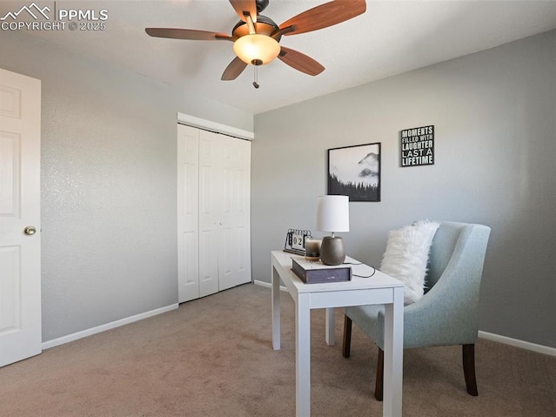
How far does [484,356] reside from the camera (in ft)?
6.62

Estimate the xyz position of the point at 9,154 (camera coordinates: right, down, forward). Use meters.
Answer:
(-1.85, -0.37, 1.91)

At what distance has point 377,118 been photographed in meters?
2.85

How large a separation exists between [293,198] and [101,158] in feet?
6.79

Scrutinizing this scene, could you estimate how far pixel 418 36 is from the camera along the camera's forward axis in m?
2.07

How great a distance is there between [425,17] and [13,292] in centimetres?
339

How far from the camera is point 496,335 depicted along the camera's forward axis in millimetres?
2240

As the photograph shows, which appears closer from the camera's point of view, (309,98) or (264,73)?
(264,73)

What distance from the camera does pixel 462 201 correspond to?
7.79 ft

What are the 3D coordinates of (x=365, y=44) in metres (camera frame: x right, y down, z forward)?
(0.68, -1.27, 2.18)

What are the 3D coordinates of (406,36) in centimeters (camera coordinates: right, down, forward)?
(95, -127, 206)

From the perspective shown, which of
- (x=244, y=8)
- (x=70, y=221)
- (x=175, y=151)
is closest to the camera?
(x=244, y=8)

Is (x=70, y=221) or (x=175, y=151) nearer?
(x=70, y=221)

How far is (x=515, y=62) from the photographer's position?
7.03 ft

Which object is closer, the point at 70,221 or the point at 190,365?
the point at 190,365

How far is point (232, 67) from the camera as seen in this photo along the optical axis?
1954 mm

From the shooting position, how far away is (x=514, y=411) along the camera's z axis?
1466 mm

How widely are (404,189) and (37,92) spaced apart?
10.2 ft

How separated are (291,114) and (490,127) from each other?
2069mm

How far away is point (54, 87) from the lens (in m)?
2.17

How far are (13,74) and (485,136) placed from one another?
3.53m

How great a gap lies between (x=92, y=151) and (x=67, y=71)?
2.07ft

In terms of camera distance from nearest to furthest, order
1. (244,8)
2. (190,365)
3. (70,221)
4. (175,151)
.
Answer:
(244,8) < (190,365) < (70,221) < (175,151)
